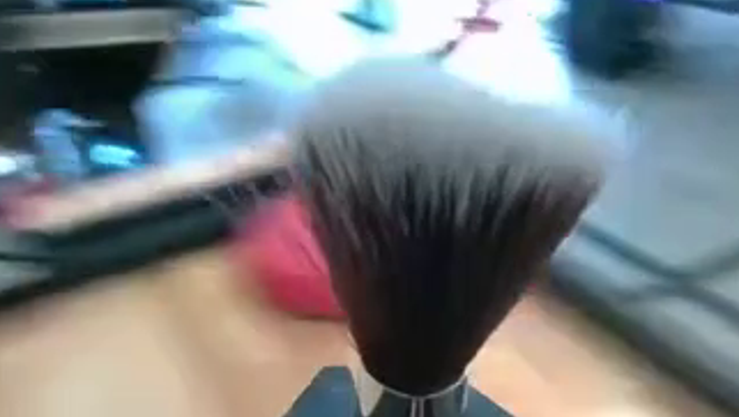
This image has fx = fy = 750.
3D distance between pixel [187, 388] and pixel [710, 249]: 1.96 m
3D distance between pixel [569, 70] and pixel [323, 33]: 1.50 m
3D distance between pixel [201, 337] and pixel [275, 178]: 0.19 m
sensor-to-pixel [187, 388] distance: 0.41 m
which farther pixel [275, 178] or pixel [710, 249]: pixel [710, 249]
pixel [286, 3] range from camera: 4.59 m
